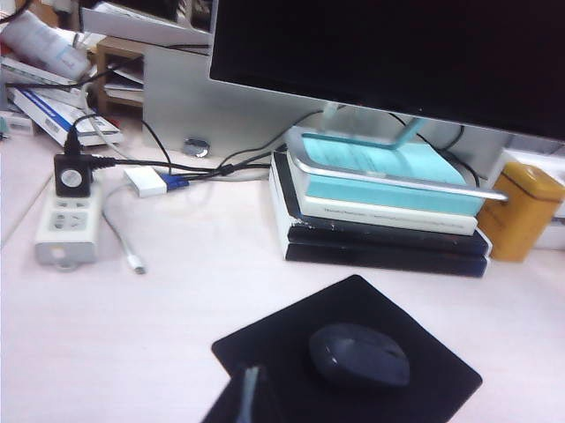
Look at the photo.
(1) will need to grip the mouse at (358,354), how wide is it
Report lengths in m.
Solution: 0.059
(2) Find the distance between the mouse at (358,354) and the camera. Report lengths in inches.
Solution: 14.2
